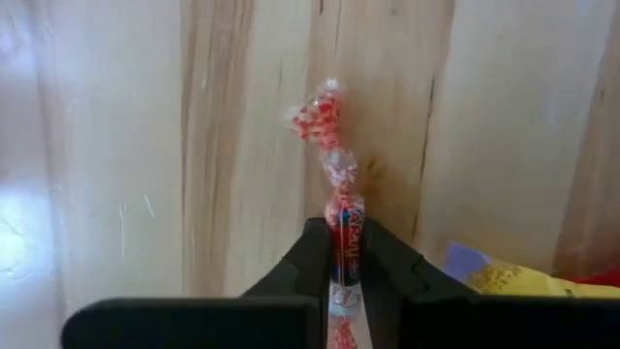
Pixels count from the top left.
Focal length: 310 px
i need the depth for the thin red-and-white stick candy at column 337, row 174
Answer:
Approximately 9.9 cm.
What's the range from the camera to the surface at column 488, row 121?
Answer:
Approximately 9.4 cm.
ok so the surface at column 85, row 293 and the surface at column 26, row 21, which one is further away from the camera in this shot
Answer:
The surface at column 85, row 293.
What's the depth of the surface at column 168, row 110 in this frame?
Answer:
Approximately 10.6 cm.
